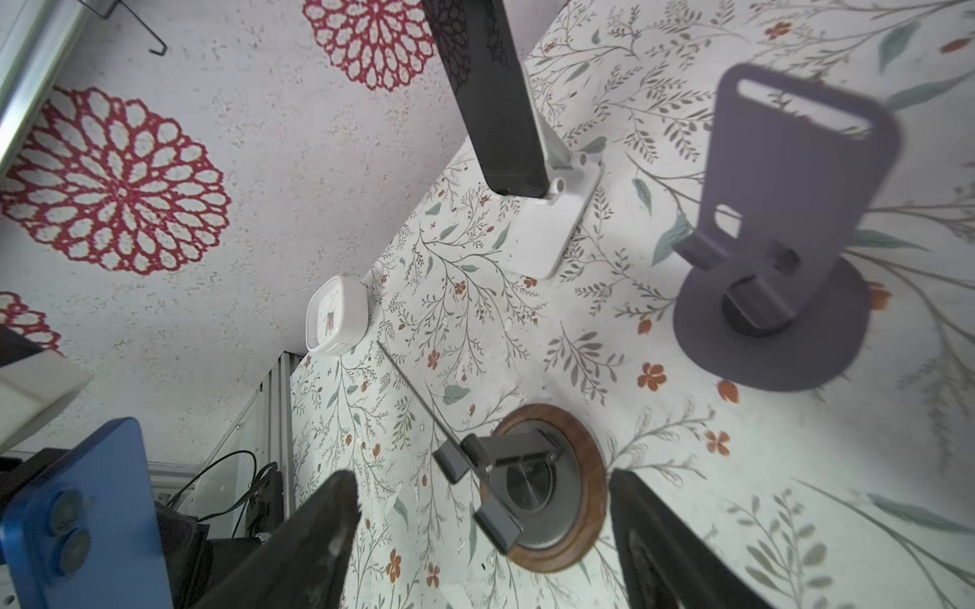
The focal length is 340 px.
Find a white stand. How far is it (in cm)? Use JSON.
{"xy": [546, 221], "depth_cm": 31.5}
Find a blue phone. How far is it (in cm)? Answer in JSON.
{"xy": [79, 529], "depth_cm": 14.9}
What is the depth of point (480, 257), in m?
0.370
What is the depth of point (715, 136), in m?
0.132
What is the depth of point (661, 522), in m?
0.075
